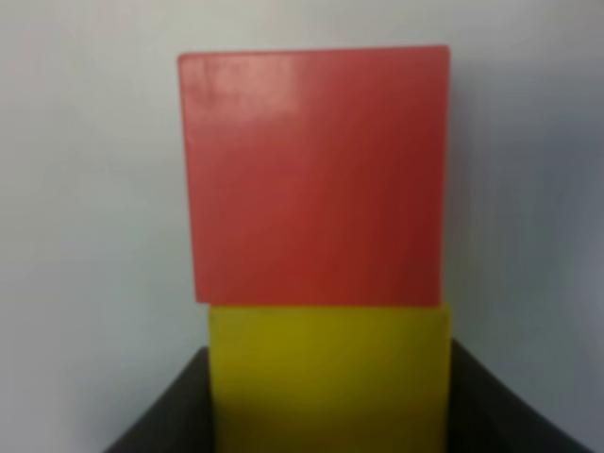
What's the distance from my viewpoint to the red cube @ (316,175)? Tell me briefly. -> Roughly 3.4 in from the viewpoint.
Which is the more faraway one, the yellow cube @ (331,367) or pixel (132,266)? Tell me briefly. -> Pixel (132,266) is the farther one.
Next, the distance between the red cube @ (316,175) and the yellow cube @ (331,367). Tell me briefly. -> Estimated: 1.3 in.
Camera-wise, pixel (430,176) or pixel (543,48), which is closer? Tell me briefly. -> pixel (430,176)
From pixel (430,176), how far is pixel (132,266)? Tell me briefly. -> They're about 3.2 in apart.
